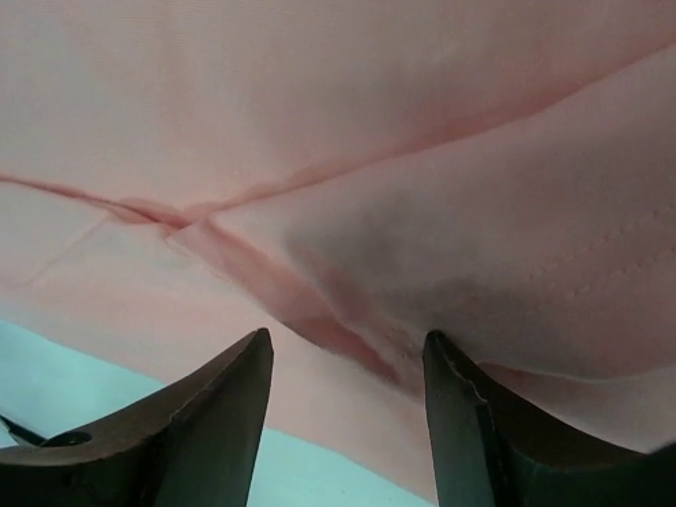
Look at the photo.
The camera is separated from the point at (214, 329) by 21.0 cm.
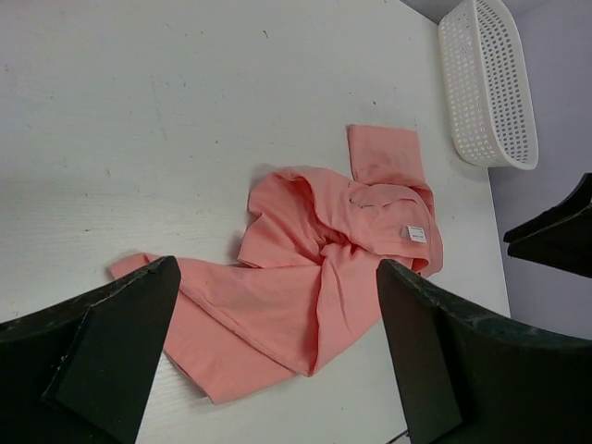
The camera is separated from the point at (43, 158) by 27.6 cm.
